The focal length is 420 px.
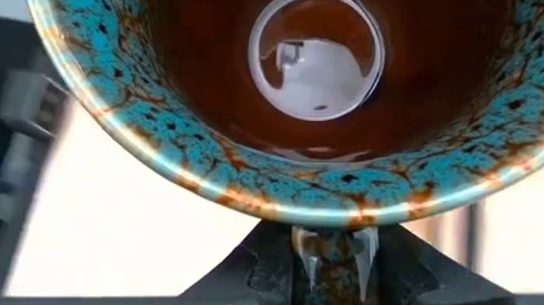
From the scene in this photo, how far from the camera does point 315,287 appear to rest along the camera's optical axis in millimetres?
78

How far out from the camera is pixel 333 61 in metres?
0.15

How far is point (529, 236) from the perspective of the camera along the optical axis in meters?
0.22

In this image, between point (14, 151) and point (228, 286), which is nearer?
point (228, 286)

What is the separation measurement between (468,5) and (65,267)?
13.78 inches

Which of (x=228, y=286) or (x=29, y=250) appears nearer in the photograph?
(x=228, y=286)

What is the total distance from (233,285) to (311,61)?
0.11 m

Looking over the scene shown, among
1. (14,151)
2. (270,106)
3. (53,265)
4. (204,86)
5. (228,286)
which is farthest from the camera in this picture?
(14,151)

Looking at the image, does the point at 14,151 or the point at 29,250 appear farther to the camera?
the point at 14,151

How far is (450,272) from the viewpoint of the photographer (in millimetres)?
65

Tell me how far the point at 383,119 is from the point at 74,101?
13.53 inches

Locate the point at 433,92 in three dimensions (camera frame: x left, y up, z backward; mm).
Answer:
(-46, 17, -117)

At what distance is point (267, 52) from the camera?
155 millimetres

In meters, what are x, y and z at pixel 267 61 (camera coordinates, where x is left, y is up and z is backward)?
(0.002, 0.034, -0.155)

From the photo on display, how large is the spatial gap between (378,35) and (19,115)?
0.975 feet

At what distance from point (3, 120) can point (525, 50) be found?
362mm

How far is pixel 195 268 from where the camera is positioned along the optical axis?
13.77 inches

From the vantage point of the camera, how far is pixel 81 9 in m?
0.07

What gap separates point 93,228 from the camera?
357mm

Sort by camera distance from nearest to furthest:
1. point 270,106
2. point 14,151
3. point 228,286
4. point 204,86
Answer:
point 228,286 < point 204,86 < point 270,106 < point 14,151

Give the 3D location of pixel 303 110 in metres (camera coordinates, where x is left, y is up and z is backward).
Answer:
(-0.012, 0.016, -0.155)

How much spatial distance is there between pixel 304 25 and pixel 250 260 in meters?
0.11

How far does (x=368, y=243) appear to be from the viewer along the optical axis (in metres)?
0.08
